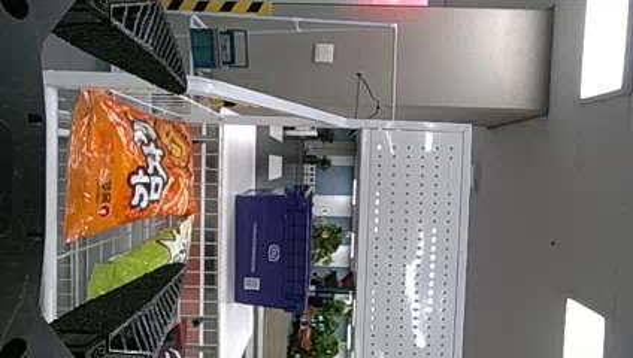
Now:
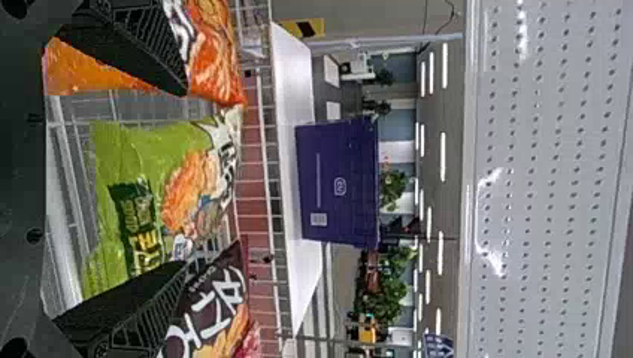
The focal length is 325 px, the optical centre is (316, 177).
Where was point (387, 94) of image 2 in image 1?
[328, 150]
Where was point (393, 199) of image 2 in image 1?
[329, 253]
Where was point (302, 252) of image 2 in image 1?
[233, 316]
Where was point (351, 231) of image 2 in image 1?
[282, 296]
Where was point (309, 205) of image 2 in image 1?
[244, 269]
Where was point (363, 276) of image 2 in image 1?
[296, 333]
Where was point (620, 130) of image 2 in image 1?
[455, 249]
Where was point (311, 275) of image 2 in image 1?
[241, 338]
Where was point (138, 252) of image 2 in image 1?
hidden
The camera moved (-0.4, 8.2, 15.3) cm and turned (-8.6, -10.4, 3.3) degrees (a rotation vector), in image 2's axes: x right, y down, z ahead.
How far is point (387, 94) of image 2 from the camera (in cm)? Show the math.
Same point in image 1: (328, 150)
Lens distortion: small
Without the rotation = (328, 150) rotated by (8.6, 10.4, -3.3) degrees = (386, 96)
Disparity in y = 96 - 94 = 2 px, too small to triangulate
Depth by eye ≈ 1111.0 cm
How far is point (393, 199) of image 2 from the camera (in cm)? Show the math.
Same point in image 1: (329, 253)
Lens distortion: small
Without the rotation = (329, 253) rotated by (8.6, 10.4, -3.3) degrees = (391, 201)
Disparity in x = 391 - 393 = -2 px, too small to triangulate
Depth by eye ≈ 852.1 cm
